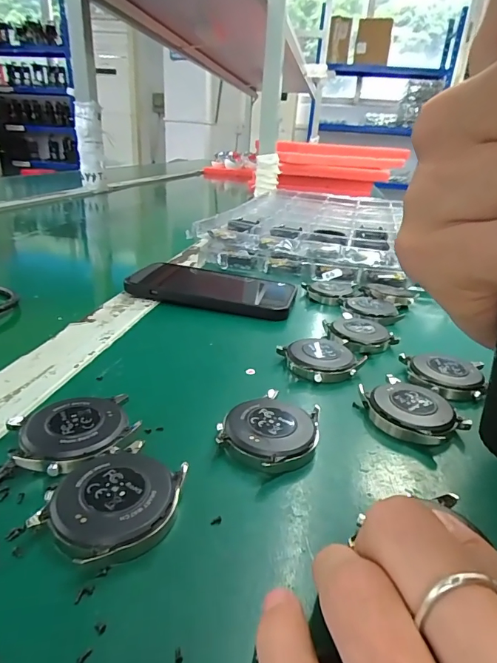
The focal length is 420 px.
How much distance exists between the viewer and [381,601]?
83 mm

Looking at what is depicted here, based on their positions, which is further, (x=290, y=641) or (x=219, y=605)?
(x=219, y=605)

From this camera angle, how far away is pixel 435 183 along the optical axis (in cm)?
11.2

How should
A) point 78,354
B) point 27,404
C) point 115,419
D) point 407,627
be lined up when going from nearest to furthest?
point 407,627, point 115,419, point 27,404, point 78,354

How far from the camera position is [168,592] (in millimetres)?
133

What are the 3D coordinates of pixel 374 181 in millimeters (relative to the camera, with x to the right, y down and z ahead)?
(342, -407, 1129)

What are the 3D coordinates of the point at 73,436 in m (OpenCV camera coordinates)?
(-0.076, 0.046, 0.181)

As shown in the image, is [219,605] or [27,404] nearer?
[219,605]

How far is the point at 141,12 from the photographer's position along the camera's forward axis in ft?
3.59

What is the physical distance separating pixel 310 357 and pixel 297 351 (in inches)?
0.43

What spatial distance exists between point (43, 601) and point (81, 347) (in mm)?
173

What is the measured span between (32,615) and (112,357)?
163 millimetres

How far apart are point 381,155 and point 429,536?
1221mm

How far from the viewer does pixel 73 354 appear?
0.883 feet

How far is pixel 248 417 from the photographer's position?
0.664 ft

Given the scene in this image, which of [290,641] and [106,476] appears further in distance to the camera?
[106,476]

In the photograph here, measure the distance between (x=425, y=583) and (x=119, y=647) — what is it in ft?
0.29

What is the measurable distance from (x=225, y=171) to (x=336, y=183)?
2.884 feet

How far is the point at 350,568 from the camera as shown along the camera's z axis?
0.09 meters

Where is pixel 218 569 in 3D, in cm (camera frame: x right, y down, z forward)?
(-1.0, 8.1, 14.2)

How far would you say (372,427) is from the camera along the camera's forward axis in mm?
220

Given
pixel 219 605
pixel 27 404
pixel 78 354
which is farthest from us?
pixel 78 354

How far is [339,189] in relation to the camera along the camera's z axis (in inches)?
44.41
